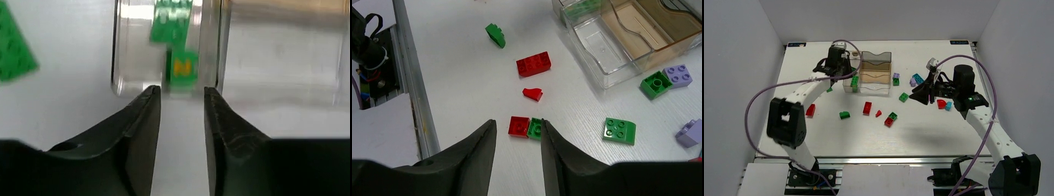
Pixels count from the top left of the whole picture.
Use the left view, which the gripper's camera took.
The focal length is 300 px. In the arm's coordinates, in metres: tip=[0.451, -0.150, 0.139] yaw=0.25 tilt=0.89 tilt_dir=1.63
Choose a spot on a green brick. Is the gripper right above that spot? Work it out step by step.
Green brick: pixel (0, 39)
Spot straight below the gripper: (155, 75)
Gap right in the picture ≈ -0.125 m
Gap up in the picture ≈ 0.030 m
Picture right, in the arm's axes = (cos(yaw), sin(yaw)) = (cos(0.25), sin(0.25)) = (0.969, 0.247)
Picture up, in the arm's axes = (-sin(yaw), cos(yaw)) = (-0.247, 0.969)
Move = gap right * picture right + gap up * picture up = -0.125 * (0.969, 0.247) + 0.030 * (-0.247, 0.969) = (-0.129, -0.002) m
New position = tip + move = (0.451, -0.150) + (-0.129, -0.002) = (0.322, -0.152) m
Length of the move = sqrt((-0.129)^2 + (-0.002)^2) = 0.129 m
Lined up (within 0.02 m)? 0.129 >= 0.02, so no
